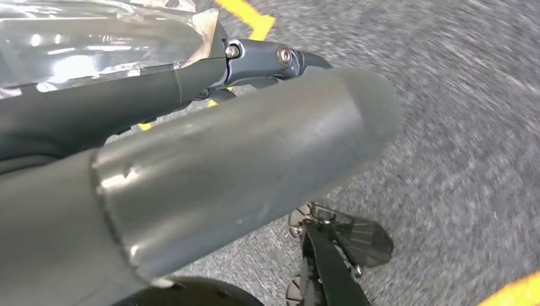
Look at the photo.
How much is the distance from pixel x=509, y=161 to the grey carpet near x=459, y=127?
about 4.9 cm
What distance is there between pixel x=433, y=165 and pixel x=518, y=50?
about 11.9 cm
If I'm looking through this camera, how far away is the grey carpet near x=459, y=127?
about 26.1 cm
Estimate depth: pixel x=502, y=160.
about 24.4 cm
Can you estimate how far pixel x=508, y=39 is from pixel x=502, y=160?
about 10.7 cm
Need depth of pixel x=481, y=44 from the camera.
about 24.8 cm
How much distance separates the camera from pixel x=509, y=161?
about 24.2 cm
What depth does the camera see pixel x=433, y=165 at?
about 27.5 cm
